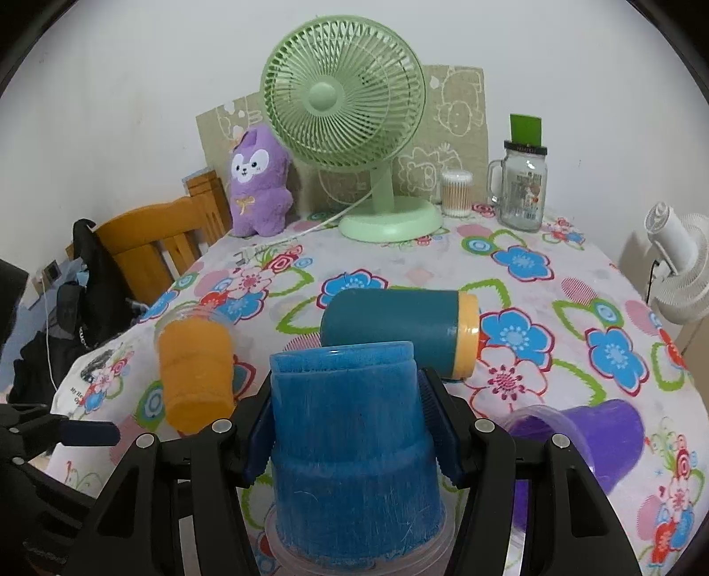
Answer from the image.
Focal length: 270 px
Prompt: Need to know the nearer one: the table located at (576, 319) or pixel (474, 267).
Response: The table located at (576, 319).

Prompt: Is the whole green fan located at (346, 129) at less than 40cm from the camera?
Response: Yes.

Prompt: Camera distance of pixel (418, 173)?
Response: 47.6cm.

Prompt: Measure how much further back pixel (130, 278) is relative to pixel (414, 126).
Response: 45.4cm.

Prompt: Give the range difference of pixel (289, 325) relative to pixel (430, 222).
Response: -12.6cm.

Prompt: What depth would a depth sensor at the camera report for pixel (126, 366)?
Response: 24.7cm.

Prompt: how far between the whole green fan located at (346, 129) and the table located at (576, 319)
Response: 32.2cm.

